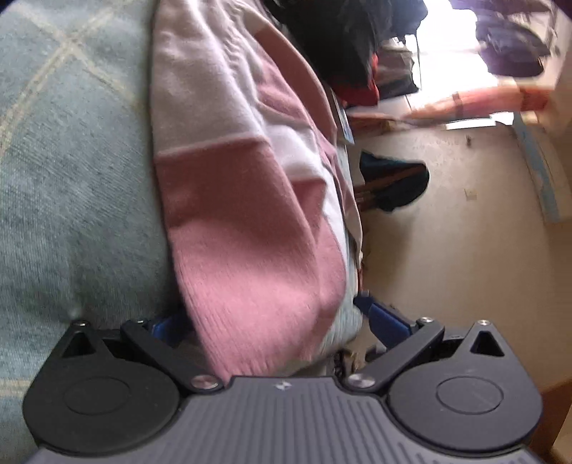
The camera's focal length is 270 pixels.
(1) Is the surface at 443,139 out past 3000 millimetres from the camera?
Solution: No.
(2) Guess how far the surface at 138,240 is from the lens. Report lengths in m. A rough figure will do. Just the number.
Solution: 0.11
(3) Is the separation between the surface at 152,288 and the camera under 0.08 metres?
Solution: No.
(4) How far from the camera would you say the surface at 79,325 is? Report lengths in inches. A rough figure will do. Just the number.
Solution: 3
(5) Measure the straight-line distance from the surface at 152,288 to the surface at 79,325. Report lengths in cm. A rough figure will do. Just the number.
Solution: 4
